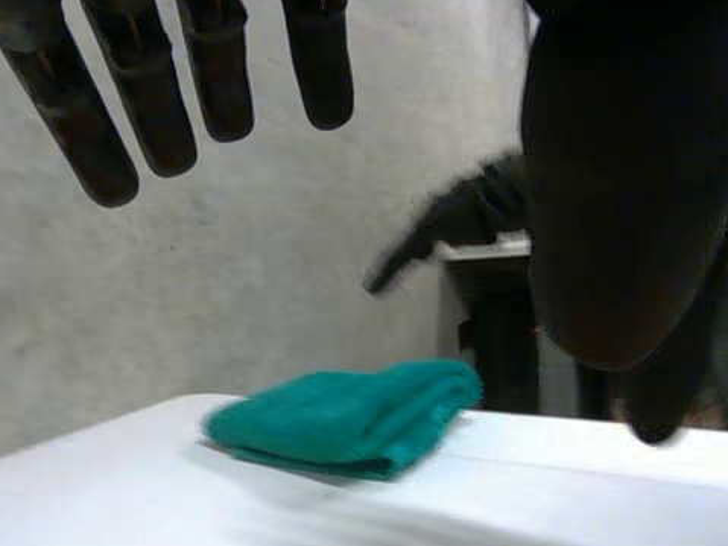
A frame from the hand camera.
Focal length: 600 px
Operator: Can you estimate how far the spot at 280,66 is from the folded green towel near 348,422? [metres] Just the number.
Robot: 0.790
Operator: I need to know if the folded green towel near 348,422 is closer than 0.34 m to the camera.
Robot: No
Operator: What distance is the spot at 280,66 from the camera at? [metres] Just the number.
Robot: 1.060
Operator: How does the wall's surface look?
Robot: Mottled grey, like concrete
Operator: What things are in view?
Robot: A folded teal cloth on a white table, black robotic fingers, a grey wall and some dark objects in the background.
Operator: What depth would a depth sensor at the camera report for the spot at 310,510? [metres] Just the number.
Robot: 0.415
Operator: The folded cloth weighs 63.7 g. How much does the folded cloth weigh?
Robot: 63.7 g
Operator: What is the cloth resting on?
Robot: It is resting on a smooth white tabletop.
